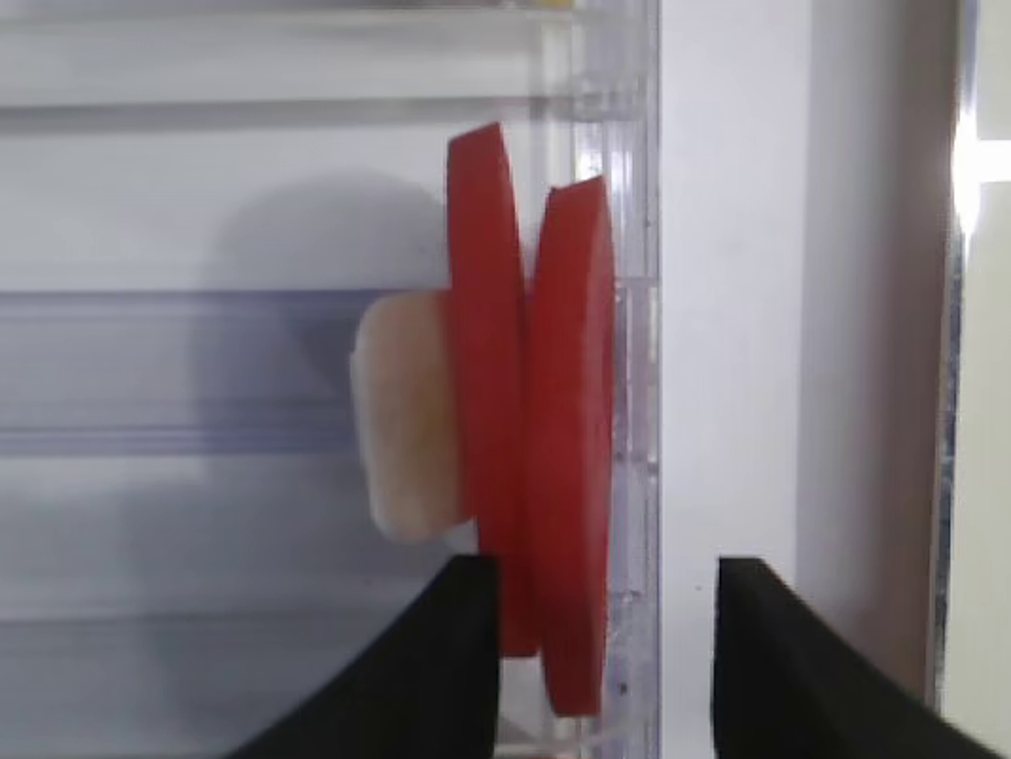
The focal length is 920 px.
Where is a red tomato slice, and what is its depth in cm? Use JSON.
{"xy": [570, 332], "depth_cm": 11.3}
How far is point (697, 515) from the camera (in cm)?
20.1
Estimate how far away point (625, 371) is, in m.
0.195
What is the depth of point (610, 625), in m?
0.204
